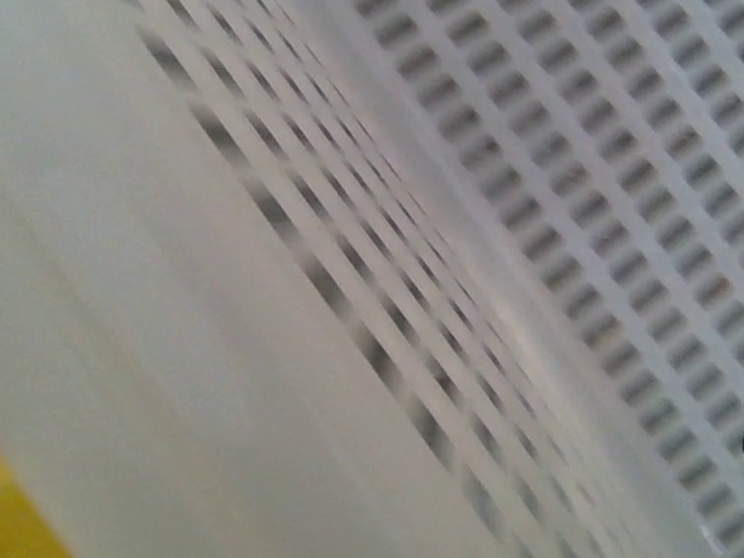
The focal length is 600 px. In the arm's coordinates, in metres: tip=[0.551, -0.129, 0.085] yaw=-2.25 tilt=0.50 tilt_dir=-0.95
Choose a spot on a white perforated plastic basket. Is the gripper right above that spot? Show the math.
White perforated plastic basket: at (422, 183)
Spot straight below the gripper: (420, 349)
Error right in the image ≈ 0.001 m
Error up in the image ≈ 0.042 m
Image right, in the arm's axes = (cos(yaw), sin(yaw)) = (cos(-2.25), sin(-2.25)) = (-0.628, -0.778)
Image up, in the arm's axes = (-sin(yaw), cos(yaw)) = (0.778, -0.628)
Move = error right × image right + error up × image up = 0.001 × (-0.628, -0.778) + 0.042 × (0.778, -0.628) = (0.032, -0.027) m
New position = tip + move = (0.551, -0.129) + (0.032, -0.027) = (0.583, -0.156) m
Distance to move = √(0.032² + (-0.027)²) = 0.042 m
Lined up (within 0.02 m)? 0.042 ≥ 0.02, so no
